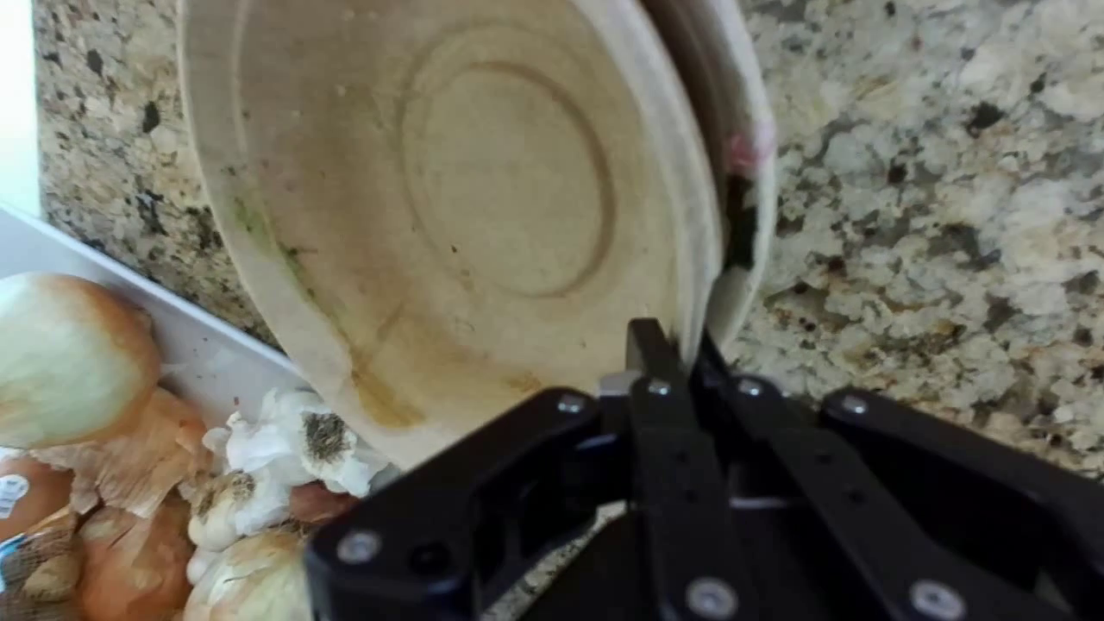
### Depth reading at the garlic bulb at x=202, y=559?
approximately 382 millimeters

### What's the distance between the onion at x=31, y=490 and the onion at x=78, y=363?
approximately 146 millimeters

